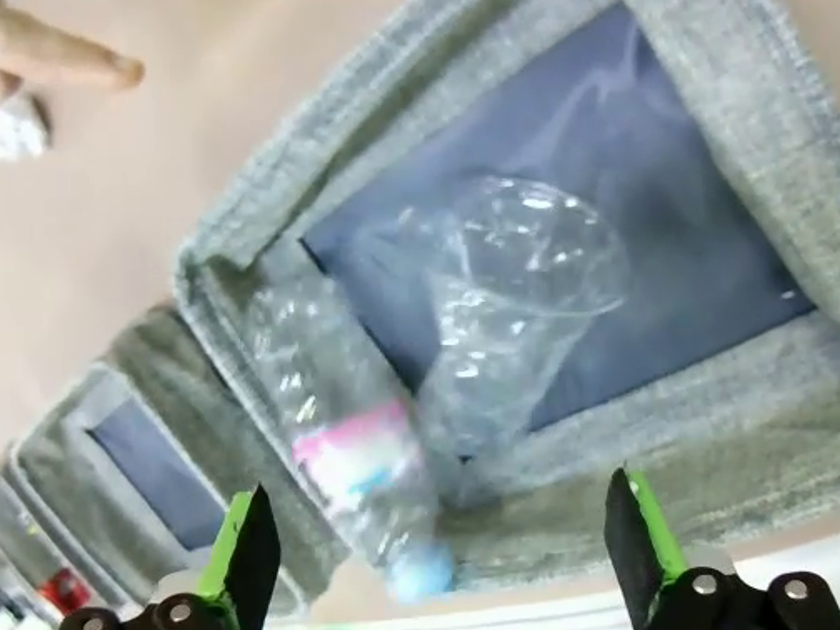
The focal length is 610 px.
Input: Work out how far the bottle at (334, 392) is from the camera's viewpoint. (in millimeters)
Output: The depth is 338 millimeters.
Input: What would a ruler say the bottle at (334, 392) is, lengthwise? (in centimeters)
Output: Somewhere around 18.6 centimeters.
